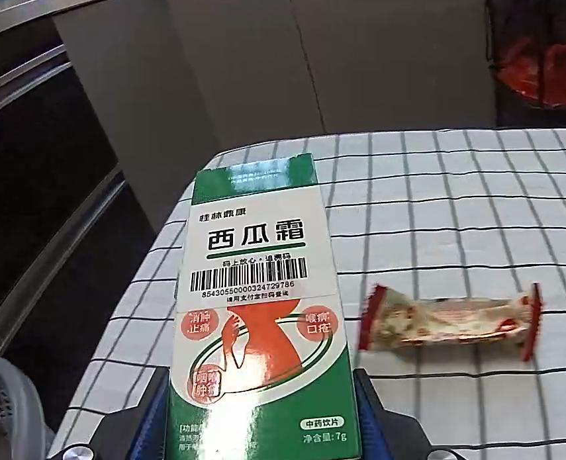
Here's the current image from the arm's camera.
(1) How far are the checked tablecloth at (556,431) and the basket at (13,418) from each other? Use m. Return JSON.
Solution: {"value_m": 0.363}
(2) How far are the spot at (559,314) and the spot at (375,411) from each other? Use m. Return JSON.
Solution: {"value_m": 0.214}
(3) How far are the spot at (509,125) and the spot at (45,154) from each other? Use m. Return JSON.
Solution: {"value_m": 1.095}
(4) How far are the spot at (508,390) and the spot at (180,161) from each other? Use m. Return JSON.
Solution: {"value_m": 1.016}
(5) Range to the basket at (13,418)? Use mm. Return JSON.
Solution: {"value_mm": 231}
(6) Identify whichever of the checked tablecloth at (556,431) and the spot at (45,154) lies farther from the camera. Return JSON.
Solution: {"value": "spot at (45,154)"}
